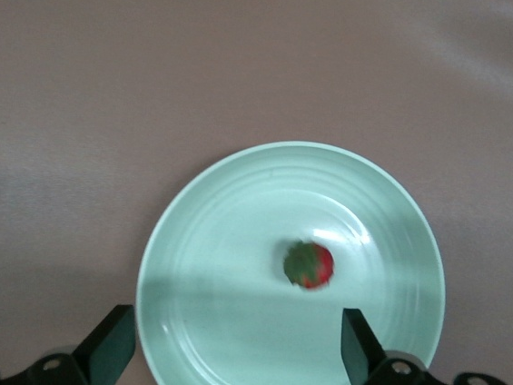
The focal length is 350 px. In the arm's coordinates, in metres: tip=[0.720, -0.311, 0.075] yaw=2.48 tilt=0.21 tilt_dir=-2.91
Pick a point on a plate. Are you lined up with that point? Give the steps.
Plate: pixel (234, 336)
Going straight down, the gripper lands at: (231, 295)
Error right in the picture ≈ 0.002 m
Error up in the picture ≈ -0.028 m
Picture right, in the arm's axes = (cos(yaw), sin(yaw)) = (cos(2.48), sin(2.48)) = (-0.789, 0.614)
Picture up, in the arm's axes = (-sin(yaw), cos(yaw)) = (-0.614, -0.789)
Move = error right × picture right + error up × picture up = 0.002 × (-0.789, 0.614) + (-0.028) × (-0.614, -0.789) = (0.016, 0.023) m
Goal = tip + move = (0.720, -0.311) + (0.016, 0.023) = (0.736, -0.288) m
Distance to move = √(0.016² + 0.023²) = 0.028 m
Lined up (within 0.02 m)? 0.028 ≥ 0.02, so no
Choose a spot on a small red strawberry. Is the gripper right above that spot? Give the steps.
Small red strawberry: pixel (309, 263)
Going straight down, the gripper lands at: (231, 295)
Error right in the picture ≈ 0.048 m
Error up in the picture ≈ 0.021 m
Picture right, in the arm's axes = (cos(yaw), sin(yaw)) = (cos(2.48), sin(2.48)) = (-0.789, 0.614)
Picture up, in the arm's axes = (-sin(yaw), cos(yaw)) = (-0.614, -0.789)
Move = error right × picture right + error up × picture up = 0.048 × (-0.789, 0.614) + 0.021 × (-0.614, -0.789) = (-0.051, 0.013) m
Goal = tip + move = (0.720, -0.311) + (-0.051, 0.013) = (0.669, -0.298) m
Distance to move = √((-0.051)² + 0.013²) = 0.053 m
Lined up (within 0.02 m)? 0.053 ≥ 0.02, so no
